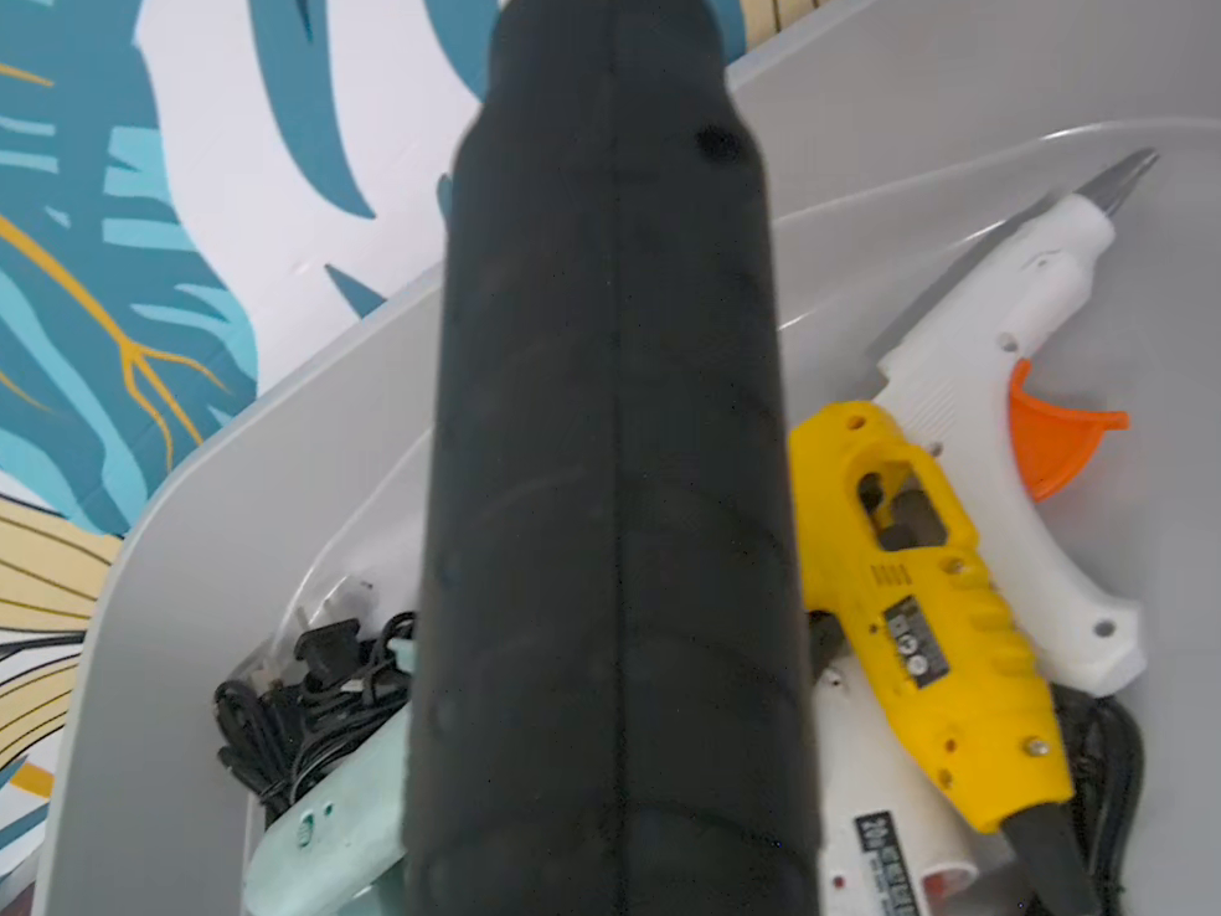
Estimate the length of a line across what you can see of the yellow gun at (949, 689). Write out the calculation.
True size ≈ 3.7 cm
Edges: (891, 723), (1030, 643)
Size in the image = √((1030 − 891)² + (723 − 643)²) = 160 px
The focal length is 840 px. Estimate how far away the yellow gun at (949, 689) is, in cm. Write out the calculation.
Depth = focal length × true size ÷ size in the image = 840 × 3.7 ÷ 160 = 19.4 cm
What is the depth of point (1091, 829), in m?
0.20
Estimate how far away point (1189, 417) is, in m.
0.23
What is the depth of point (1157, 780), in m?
0.21
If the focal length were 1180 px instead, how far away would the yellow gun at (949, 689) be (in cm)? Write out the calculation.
Depth = focal length × true size ÷ size in the image = 1180 × 3.7 ÷ 160 = 27.3 cm
